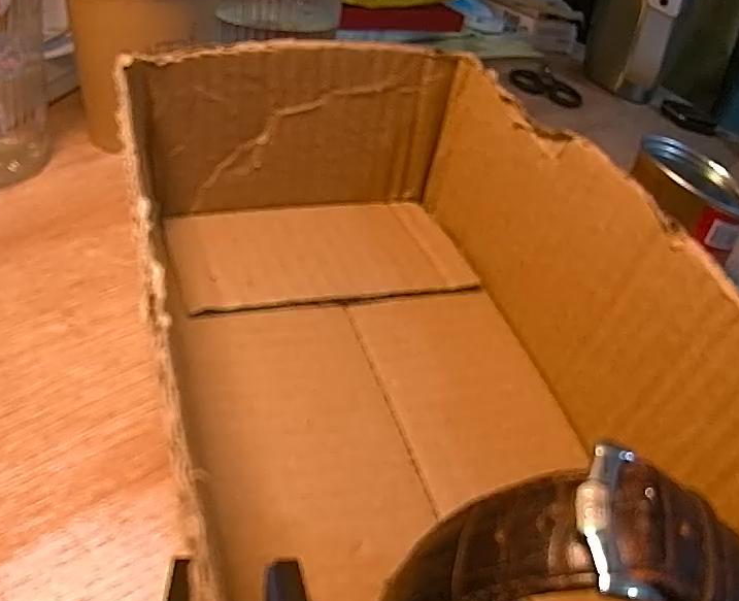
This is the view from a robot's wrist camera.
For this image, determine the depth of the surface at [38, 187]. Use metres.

0.231 metres, roughly.

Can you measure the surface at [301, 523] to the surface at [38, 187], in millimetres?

Approximately 179 millimetres.

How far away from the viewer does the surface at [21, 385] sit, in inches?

Estimated at 6.0 inches.

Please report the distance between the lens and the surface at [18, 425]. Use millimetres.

Estimated at 143 millimetres.

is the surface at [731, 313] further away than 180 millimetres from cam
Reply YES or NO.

NO

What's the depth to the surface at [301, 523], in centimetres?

Around 14.1 centimetres.

